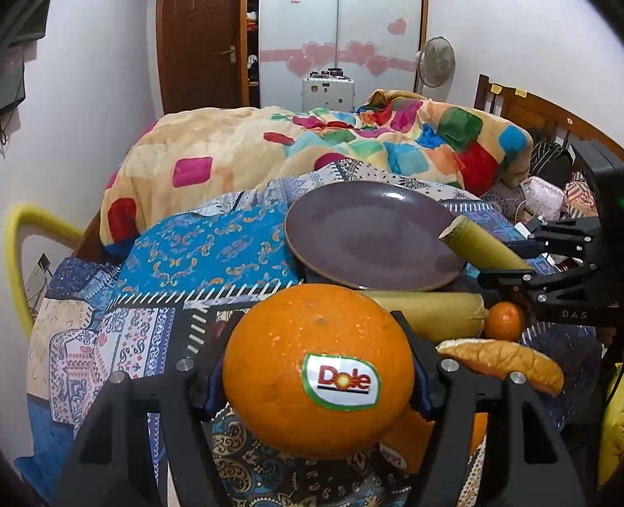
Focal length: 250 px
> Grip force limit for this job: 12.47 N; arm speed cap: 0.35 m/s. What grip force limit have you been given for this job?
The grip force limit is 12.47 N.
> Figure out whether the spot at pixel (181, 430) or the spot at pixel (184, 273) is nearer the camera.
It looks like the spot at pixel (181, 430) is nearer.
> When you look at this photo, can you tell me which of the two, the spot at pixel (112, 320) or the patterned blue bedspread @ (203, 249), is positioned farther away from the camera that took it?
The patterned blue bedspread @ (203, 249) is more distant.
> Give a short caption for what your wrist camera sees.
Gripper at an orange on a bed
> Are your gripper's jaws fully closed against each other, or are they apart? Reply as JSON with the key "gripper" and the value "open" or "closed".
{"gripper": "open"}
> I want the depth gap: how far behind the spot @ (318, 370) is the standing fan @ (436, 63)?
45.1 in, approximately.
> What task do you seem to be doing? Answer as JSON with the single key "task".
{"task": "picking up the orange with the gripper"}
